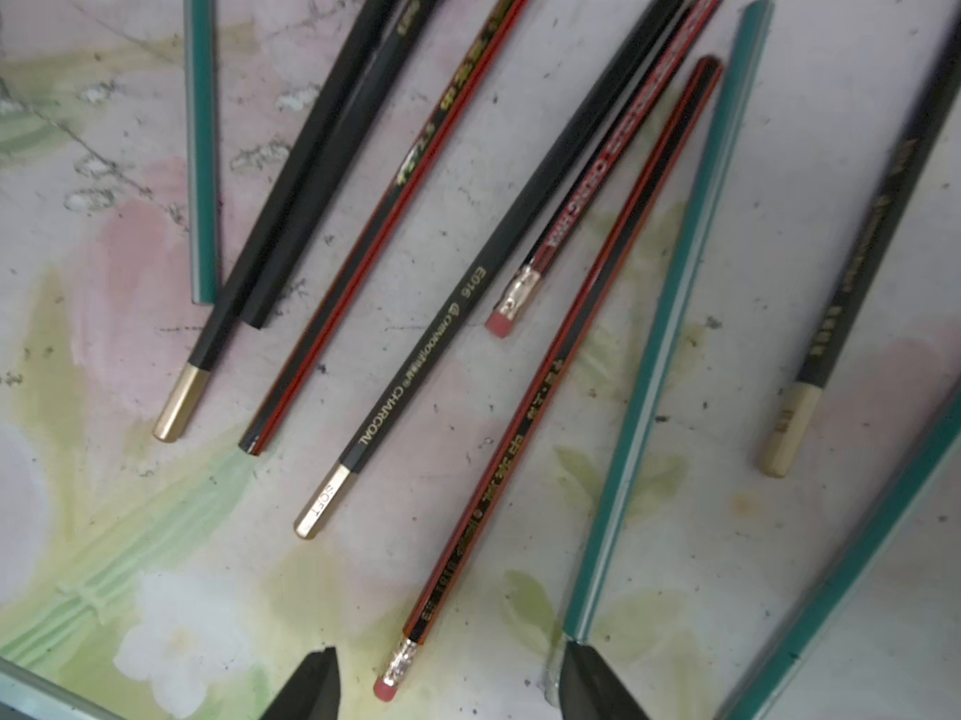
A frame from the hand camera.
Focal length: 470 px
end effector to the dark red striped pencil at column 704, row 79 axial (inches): 3.6
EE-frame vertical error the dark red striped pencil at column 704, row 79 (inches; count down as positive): -4.2
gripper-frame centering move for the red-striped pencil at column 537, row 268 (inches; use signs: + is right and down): [1.0, -2.4]
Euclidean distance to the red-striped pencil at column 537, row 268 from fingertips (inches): 3.9
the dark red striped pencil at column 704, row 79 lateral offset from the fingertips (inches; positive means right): 2.8
